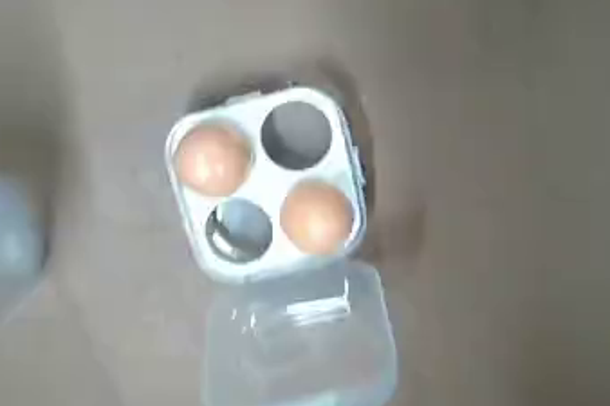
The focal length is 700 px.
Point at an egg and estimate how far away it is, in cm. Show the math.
Position in the image: (316, 215)
Endpoints: (284, 201), (348, 233)
Span in pixels = sqrt((348 - 284)^2 + (233 - 201)^2) = 72 px
True span: about 4.1 cm
Depth = focal length * true span / span in pixels = 700 * 4.1 / 72 = 39.9 cm
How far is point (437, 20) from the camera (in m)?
0.402
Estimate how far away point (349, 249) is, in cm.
41.8
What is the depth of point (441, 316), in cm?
46.2
